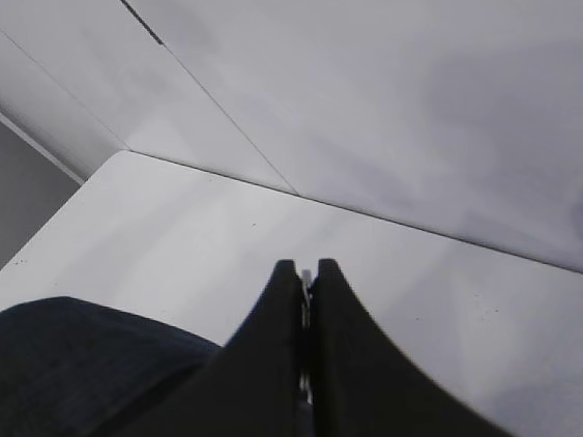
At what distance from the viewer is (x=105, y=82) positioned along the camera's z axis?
1.535 feet

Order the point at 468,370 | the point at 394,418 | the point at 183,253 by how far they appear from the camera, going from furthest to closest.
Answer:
the point at 183,253, the point at 468,370, the point at 394,418

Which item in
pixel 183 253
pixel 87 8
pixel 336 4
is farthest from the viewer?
pixel 183 253

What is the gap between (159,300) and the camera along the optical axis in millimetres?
456

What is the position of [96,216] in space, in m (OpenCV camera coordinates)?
(-0.247, -0.003, 0.659)

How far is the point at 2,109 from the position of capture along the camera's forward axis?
2.888 feet

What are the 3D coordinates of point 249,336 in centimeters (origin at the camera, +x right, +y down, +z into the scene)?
(-0.7, 1.9, 8.6)

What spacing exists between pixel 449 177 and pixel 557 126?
3.23 inches

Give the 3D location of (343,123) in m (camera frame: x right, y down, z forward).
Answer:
(0.030, -0.055, 0.288)

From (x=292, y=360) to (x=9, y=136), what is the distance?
1049 mm

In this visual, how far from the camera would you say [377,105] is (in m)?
0.253

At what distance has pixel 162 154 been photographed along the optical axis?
0.605m

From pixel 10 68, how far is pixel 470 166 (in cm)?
58.1

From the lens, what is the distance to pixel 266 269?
0.399 m

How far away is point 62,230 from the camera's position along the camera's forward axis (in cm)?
69.4

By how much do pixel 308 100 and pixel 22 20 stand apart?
1.026ft

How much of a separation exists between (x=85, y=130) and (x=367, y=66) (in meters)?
0.543

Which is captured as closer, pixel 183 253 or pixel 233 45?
pixel 233 45

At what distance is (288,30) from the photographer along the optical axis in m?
0.242

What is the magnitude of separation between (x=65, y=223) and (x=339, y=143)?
0.519 meters

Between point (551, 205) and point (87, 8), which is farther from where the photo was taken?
point (87, 8)

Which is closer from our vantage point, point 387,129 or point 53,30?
point 387,129

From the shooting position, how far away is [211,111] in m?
0.390
